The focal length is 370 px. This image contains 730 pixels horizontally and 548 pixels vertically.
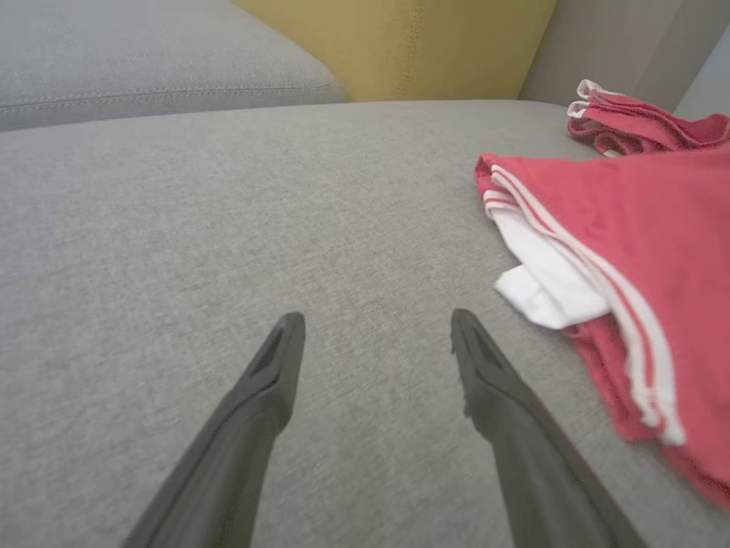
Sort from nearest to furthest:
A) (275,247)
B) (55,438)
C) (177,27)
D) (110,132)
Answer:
(55,438) < (275,247) < (110,132) < (177,27)

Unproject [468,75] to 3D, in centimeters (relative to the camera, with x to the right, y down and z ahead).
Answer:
(16.1, -30.9, 58.0)

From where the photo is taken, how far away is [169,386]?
11.9 cm

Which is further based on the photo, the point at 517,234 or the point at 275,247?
the point at 517,234

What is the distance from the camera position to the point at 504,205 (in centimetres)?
21.1

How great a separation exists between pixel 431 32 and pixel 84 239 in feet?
1.680

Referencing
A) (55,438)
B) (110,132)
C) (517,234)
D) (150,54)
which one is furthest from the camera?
(150,54)

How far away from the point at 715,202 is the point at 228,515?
0.835ft

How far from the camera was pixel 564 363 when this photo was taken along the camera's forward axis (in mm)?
157

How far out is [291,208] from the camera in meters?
0.198

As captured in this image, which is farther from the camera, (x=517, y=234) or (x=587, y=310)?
(x=517, y=234)

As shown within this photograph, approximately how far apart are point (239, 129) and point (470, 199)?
17.1 cm

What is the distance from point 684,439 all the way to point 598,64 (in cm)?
65.1

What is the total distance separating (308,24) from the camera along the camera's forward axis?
25.74 inches

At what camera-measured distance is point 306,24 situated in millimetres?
658

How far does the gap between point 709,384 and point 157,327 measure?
0.213 metres

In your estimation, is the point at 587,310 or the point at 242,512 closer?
the point at 242,512

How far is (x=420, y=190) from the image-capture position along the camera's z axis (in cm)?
23.4

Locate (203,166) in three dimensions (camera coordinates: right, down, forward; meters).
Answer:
(-0.094, -0.063, 0.220)

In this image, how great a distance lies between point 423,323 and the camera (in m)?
0.156

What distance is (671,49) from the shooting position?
1.745ft

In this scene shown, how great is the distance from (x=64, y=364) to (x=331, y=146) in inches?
7.99

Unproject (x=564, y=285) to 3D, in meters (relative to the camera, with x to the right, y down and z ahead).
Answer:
(0.092, 0.005, 0.168)
